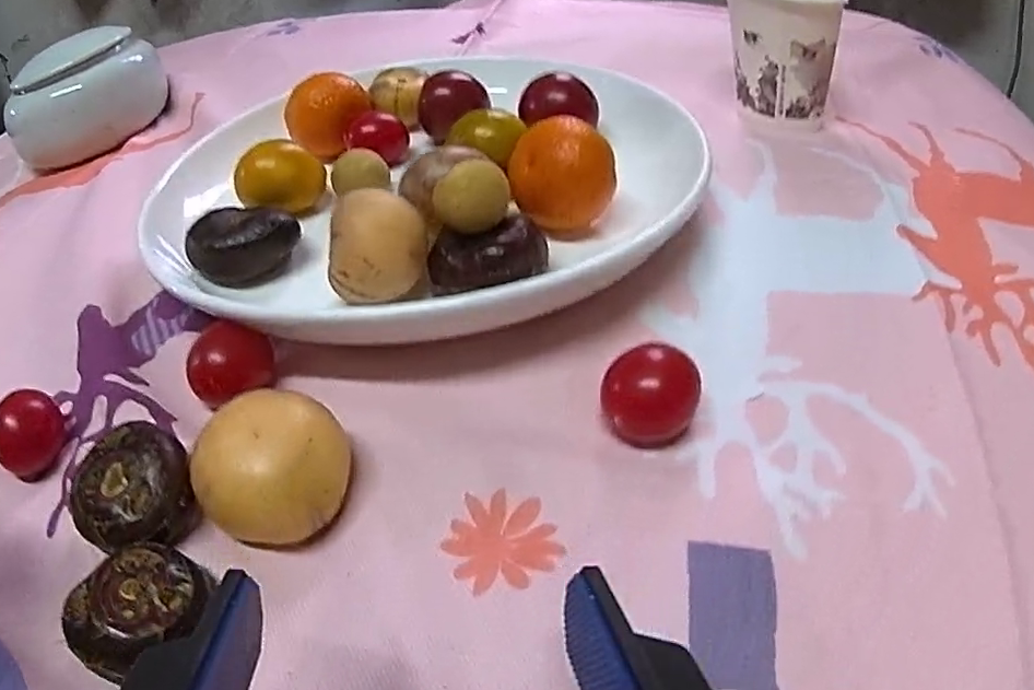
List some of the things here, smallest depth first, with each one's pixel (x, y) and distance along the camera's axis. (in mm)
- yellow potato: [271, 467]; 175 mm
- red cherry tomato: [650, 394]; 181 mm
- yellow potato: [378, 245]; 215 mm
- red cherry tomato: [227, 359]; 218 mm
- orange tangerine: [561, 172]; 234 mm
- yellow cherry tomato: [494, 133]; 266 mm
- white oval plate: [662, 154]; 276 mm
- yellow cherry tomato: [281, 174]; 283 mm
- red cherry tomato: [551, 94]; 288 mm
- red cherry tomato: [382, 132]; 312 mm
- red cherry tomato: [445, 96]; 313 mm
- orange tangerine: [319, 110]; 318 mm
- white ceramic jar: [77, 101]; 410 mm

